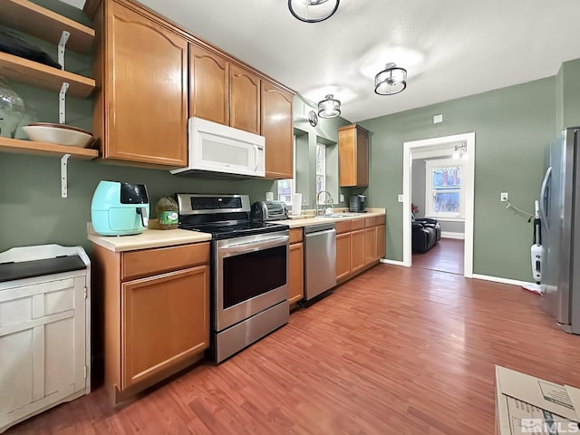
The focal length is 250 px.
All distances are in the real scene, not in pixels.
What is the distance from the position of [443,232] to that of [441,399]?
7.46 meters

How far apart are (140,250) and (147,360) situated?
25.1 inches

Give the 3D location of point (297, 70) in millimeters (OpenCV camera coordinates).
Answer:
(87, -1667, 2795)

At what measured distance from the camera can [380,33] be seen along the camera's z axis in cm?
218

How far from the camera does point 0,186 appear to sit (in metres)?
1.43

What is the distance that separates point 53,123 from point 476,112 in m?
4.70

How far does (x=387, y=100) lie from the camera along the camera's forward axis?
3697 millimetres

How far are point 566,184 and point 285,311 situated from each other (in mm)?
2666

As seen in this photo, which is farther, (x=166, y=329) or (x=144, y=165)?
(x=144, y=165)

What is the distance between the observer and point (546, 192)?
7.94ft

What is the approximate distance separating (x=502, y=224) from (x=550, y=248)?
4.08 feet

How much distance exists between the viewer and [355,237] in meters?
3.57

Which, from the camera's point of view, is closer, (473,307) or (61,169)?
(61,169)

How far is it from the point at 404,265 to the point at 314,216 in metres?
1.94

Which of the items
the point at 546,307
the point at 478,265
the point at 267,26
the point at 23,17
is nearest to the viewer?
the point at 23,17

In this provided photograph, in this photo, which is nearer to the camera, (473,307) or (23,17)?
(23,17)

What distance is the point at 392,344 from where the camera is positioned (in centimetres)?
194

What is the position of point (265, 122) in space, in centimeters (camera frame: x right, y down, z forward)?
(-25, -96, 252)

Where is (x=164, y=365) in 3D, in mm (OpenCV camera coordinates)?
(-750, 886, 1476)

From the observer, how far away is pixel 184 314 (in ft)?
5.13

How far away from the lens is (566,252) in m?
2.11

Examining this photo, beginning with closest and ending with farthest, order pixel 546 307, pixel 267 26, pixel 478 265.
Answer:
pixel 267 26
pixel 546 307
pixel 478 265

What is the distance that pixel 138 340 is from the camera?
1370 mm
